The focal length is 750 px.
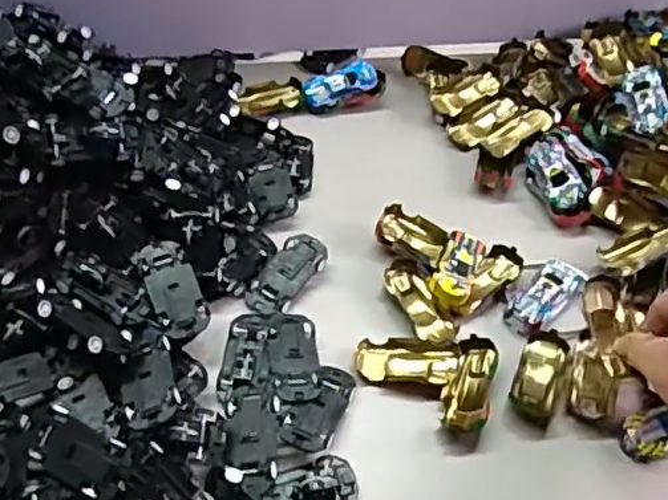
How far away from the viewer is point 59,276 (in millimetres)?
453

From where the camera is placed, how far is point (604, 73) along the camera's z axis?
24.51 inches

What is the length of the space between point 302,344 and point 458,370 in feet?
0.320

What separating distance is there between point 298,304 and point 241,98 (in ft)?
0.673

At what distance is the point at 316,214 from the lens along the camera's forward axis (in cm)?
54.6

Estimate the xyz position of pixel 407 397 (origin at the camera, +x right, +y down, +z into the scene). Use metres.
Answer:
(0.044, 0.090, 0.457)

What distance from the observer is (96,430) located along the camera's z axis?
411 millimetres

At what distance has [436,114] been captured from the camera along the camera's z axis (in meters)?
0.617

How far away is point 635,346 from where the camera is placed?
428 millimetres

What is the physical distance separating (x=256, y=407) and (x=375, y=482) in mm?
79

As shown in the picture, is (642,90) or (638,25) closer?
(642,90)

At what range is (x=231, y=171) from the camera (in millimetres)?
543

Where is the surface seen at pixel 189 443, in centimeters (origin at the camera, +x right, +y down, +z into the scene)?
(-7.9, 10.6, 41.2)

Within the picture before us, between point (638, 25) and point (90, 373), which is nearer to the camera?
point (90, 373)

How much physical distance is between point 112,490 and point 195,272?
0.140m

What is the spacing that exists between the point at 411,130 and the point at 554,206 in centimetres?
13.3

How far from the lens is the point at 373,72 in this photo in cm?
62.0

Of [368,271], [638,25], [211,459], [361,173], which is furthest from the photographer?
[638,25]

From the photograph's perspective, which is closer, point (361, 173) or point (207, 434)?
point (207, 434)

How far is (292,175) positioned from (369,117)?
105 millimetres

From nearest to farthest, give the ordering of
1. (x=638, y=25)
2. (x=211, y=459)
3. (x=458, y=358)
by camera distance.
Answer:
(x=211, y=459)
(x=458, y=358)
(x=638, y=25)

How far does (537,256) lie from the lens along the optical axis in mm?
515

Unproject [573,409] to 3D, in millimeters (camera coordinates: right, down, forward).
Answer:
(145, 97, 455)
